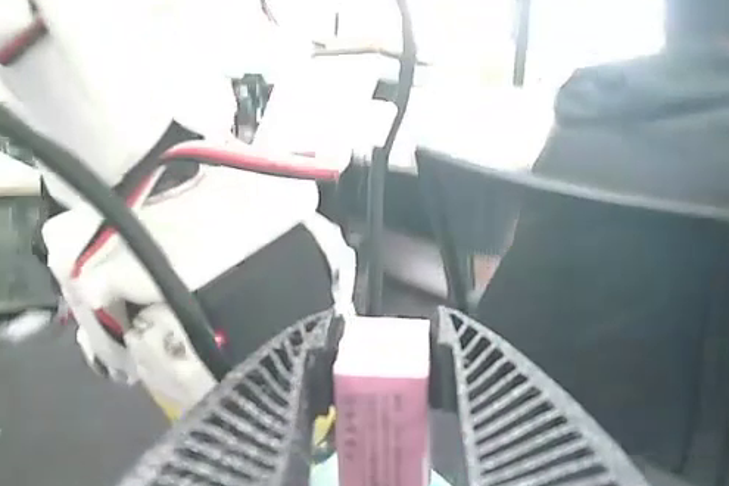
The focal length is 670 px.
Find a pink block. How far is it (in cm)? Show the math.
Pixel: (382, 457)
Endpoints: (336, 444), (429, 444)
Apparent size = 429 - 336 = 93 px
Real size ~ 1.8 cm
Depth = focal length * real size / apparent size = 670 * 1.8 / 93 = 13.0 cm
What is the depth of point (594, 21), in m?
2.602
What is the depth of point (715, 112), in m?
0.821
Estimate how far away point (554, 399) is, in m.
0.102
